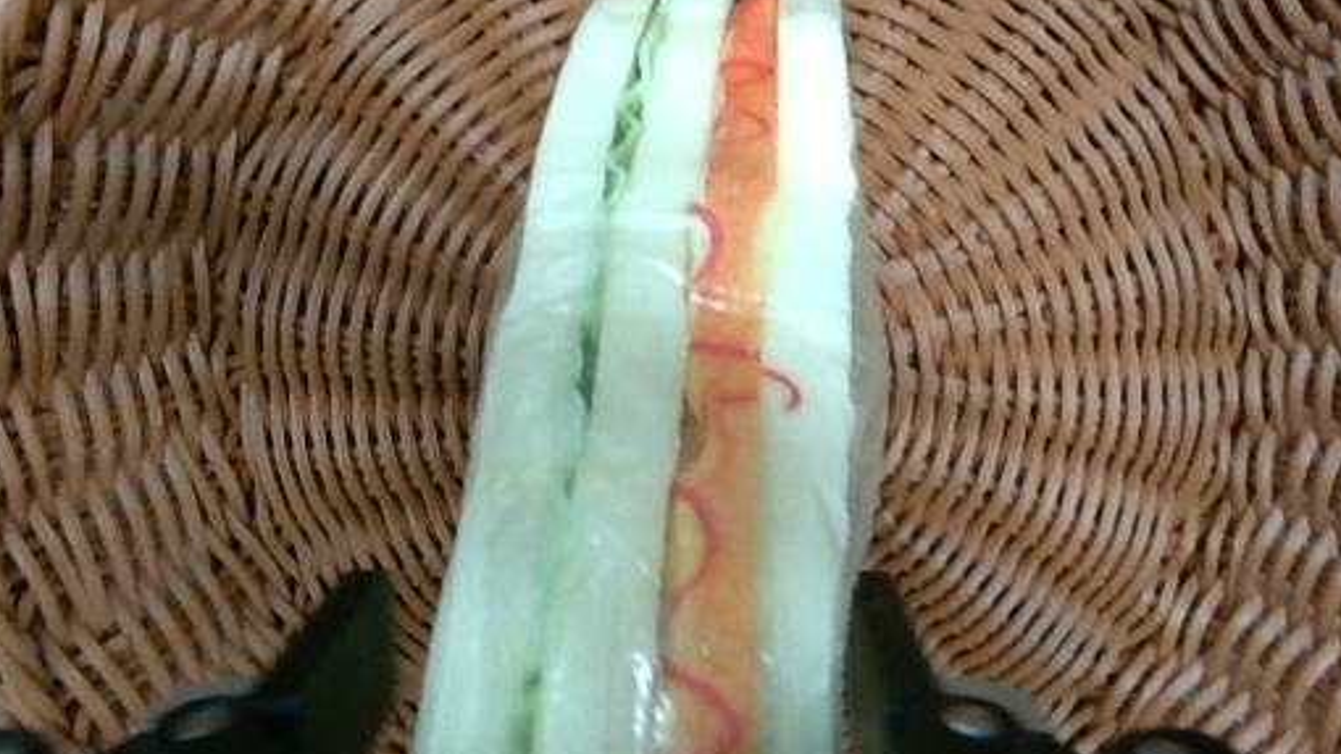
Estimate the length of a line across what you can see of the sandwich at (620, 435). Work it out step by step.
Physical size: about 5.5 cm
Edge pixels: (476, 417), (880, 469)
Size in pixels = sqrt((880 - 476)^2 + (469 - 417)^2) = 407 px
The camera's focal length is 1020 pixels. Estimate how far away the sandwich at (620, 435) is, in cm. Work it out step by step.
Depth = focal length * physical size / size in pixels = 1020 * 5.5 / 407 = 13.8 cm
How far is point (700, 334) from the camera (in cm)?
13.8
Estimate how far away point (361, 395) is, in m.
0.220
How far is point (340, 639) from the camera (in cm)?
13.1
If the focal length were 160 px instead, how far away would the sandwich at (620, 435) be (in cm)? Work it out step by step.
Depth = focal length * physical size / size in pixels = 160 * 5.5 / 407 = 2.2 cm
